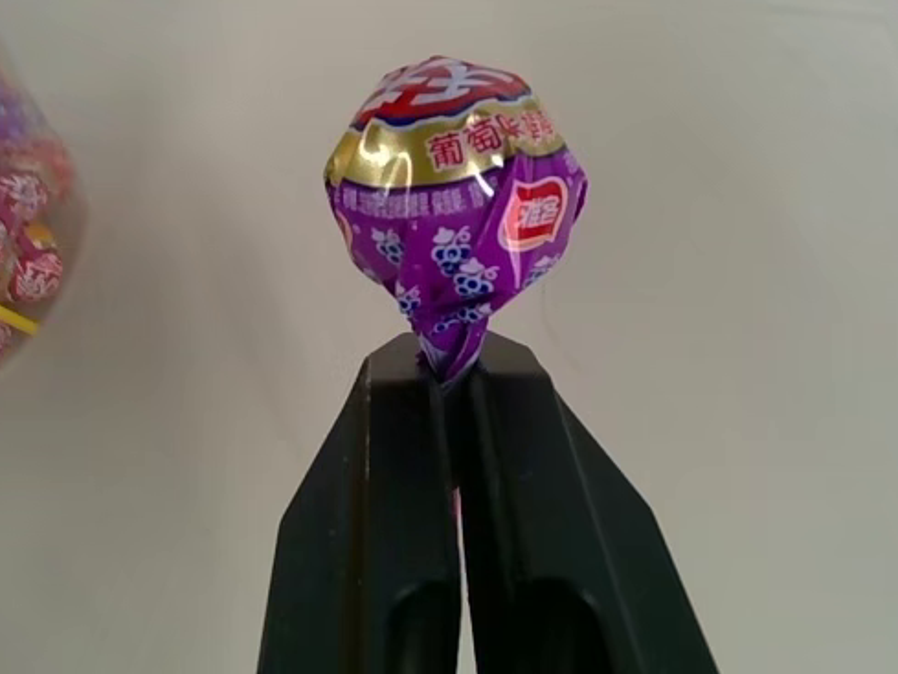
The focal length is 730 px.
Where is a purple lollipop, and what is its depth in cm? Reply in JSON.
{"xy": [454, 182], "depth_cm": 7.6}
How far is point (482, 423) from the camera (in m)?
0.075
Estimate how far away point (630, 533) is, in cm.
6.4
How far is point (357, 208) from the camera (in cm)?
7.9
